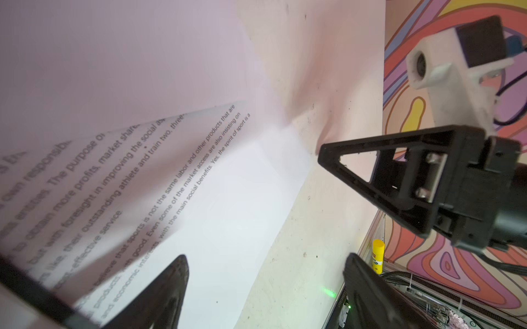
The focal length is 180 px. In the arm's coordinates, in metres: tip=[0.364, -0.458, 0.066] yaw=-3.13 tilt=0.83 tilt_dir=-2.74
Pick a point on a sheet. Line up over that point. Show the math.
Sheet: pixel (97, 61)
Going straight down, the gripper lands at: (213, 230)
Offset right in the picture: about -0.049 m
Offset up in the picture: about 0.092 m
Picture right, in the arm's axes = (cos(yaw), sin(yaw)) = (cos(-3.13), sin(-3.13)) = (-1.000, -0.012)
Picture up, in the arm's axes = (-sin(yaw), cos(yaw)) = (0.012, -1.000)
Move = offset right * picture right + offset up * picture up = -0.049 * (-1.000, -0.012) + 0.092 * (0.012, -1.000) = (0.050, -0.091) m
Target = tip + move = (0.364, -0.458) + (0.050, -0.091) = (0.414, -0.549) m
Length of the move = sqrt(0.050^2 + (-0.091)^2) = 0.104 m
Lined up before moving (within 0.02 m)? 0.104 >= 0.02, so no
